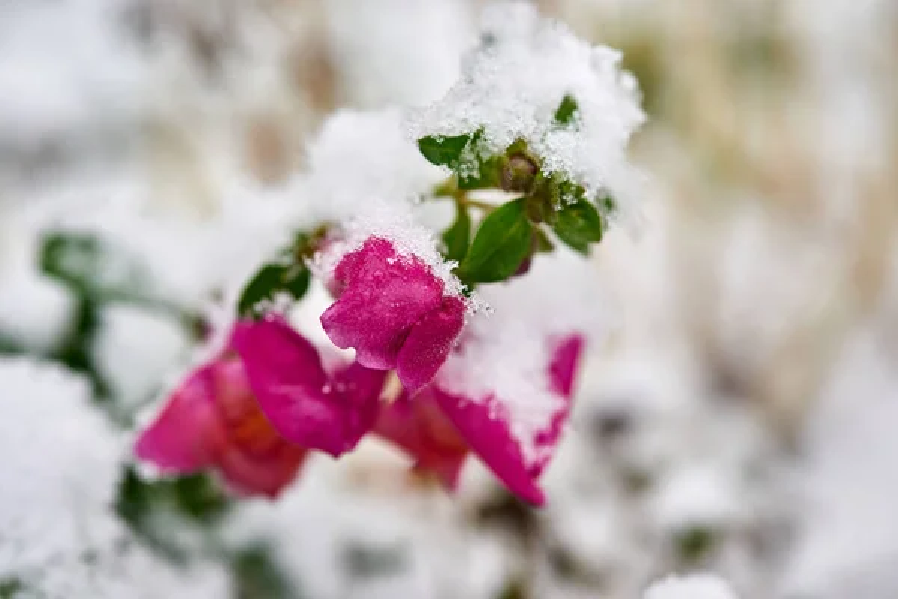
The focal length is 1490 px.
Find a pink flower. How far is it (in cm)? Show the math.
Location: (261, 411)
Edges: (135, 447), (380, 378)
Apparent span = sqrt((380 - 135)^2 + (447 - 378)^2) = 255 px
Actual span: about 3.3 cm
Distance = focal length * actual span / apparent span = 1490 * 3.3 / 255 = 19.3 cm
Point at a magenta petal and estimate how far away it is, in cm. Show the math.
Location: (291, 385)
Edges: (252, 324), (336, 454)
Apparent span = sqrt((336 - 252)^2 + (454 - 324)^2) = 155 px
Actual span: about 1.8 cm
Distance = focal length * actual span / apparent span = 1490 * 1.8 / 155 = 17.3 cm
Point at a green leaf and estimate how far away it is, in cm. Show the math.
Location: (92, 264)
Edges: (41, 246), (145, 285)
Apparent span = sqrt((145 - 41)^2 + (285 - 246)^2) = 111 px
Actual span: about 1.8 cm
Distance = focal length * actual span / apparent span = 1490 * 1.8 / 111 = 24.2 cm
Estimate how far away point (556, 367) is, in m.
0.185
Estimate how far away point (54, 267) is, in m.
0.240
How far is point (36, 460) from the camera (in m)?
0.207
